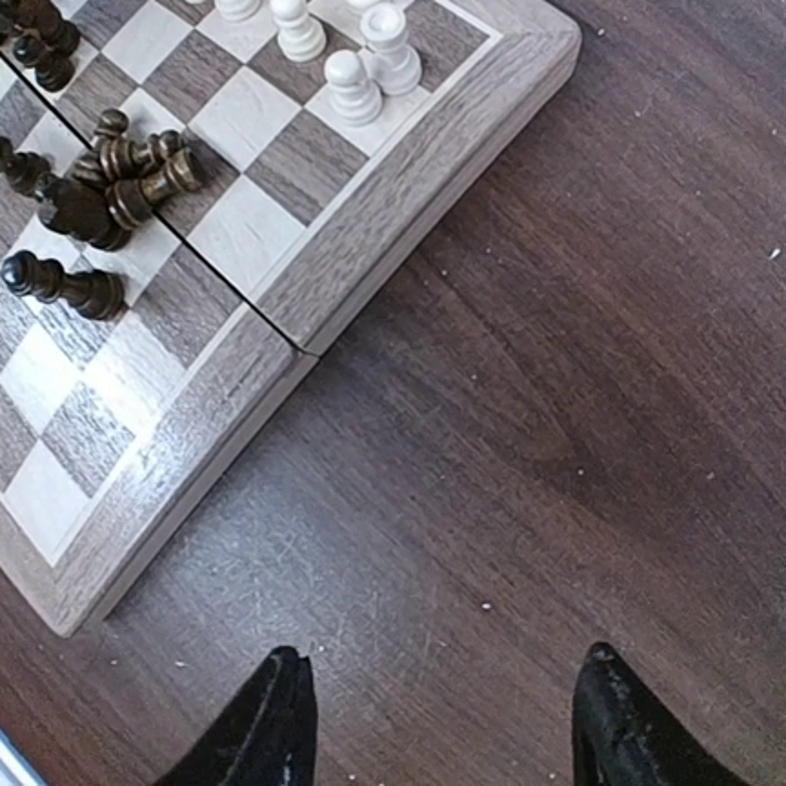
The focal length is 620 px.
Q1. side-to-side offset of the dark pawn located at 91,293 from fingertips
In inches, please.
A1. left by 4.3 in

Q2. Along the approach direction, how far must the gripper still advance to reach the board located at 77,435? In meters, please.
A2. ~0.095 m

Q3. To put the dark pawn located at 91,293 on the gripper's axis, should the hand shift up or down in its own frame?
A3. up

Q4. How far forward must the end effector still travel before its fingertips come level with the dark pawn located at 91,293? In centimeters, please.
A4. ~10.4 cm

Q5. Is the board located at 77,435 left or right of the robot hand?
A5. left

